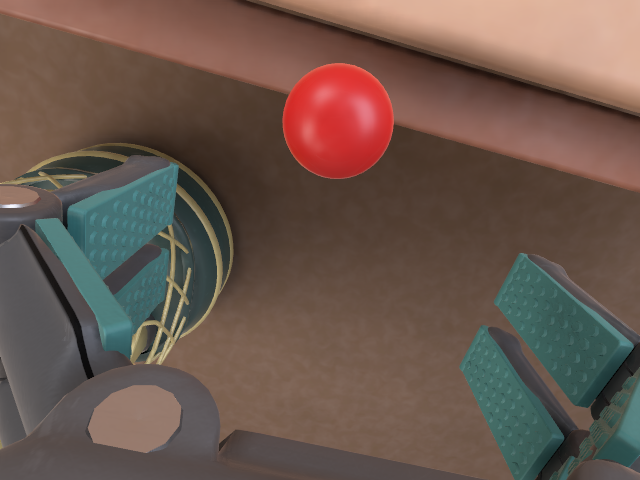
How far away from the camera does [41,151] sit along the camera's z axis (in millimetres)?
1019

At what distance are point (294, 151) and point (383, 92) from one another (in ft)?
0.154

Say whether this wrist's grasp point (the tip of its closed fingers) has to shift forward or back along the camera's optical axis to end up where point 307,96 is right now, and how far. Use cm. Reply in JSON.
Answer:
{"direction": "forward", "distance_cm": 3.0}

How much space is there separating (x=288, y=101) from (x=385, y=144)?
4.8cm

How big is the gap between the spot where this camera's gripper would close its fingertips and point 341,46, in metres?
0.190

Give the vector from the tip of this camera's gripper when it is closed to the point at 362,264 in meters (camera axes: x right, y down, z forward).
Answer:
(0.123, 0.061, 0.993)

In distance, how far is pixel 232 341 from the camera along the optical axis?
4.115 ft

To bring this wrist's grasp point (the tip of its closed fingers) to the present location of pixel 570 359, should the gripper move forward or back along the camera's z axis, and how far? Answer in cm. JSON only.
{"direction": "back", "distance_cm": 3.6}

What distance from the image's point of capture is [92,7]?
24.8 cm

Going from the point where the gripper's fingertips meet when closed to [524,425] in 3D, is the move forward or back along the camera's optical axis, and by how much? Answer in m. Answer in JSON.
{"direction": "back", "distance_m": 0.026}

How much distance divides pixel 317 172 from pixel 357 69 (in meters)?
0.048

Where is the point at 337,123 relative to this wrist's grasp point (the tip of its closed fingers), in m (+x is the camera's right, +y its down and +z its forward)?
(0.002, -0.062, 0.029)

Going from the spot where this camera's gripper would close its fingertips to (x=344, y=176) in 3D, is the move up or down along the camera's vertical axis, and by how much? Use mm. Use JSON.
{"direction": "up", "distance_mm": 42}

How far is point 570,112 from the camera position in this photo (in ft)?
0.865

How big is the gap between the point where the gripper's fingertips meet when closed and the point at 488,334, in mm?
58

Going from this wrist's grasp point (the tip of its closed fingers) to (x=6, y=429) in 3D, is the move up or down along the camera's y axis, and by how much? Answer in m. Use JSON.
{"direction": "down", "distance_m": 0.022}

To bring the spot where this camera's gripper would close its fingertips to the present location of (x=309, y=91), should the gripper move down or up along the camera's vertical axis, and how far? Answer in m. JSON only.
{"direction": "up", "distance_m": 0.075}

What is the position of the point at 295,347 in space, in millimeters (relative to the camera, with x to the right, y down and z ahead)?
(-83, 362, 1255)

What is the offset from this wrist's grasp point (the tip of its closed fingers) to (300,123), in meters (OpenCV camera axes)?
(-0.013, -0.063, 0.033)

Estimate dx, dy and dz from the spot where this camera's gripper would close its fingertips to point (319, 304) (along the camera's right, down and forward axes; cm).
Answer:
(-0.7, 19.3, 105.5)
